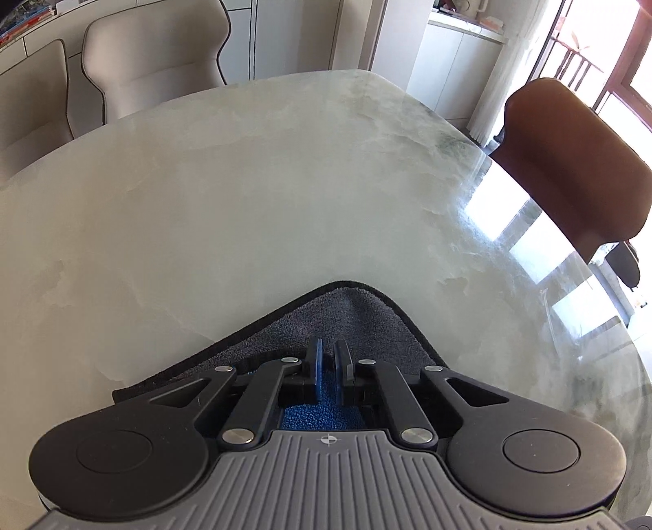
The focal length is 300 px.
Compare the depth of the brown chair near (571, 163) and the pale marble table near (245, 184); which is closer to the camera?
pale marble table
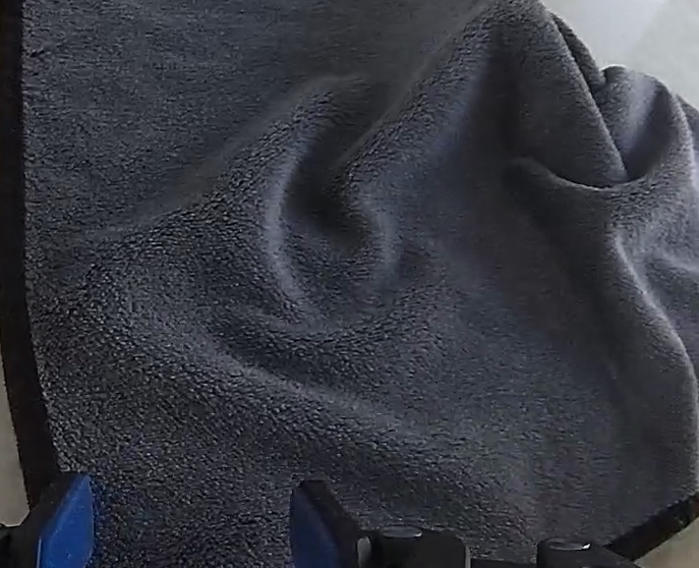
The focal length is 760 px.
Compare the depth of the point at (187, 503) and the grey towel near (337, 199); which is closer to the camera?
point at (187, 503)
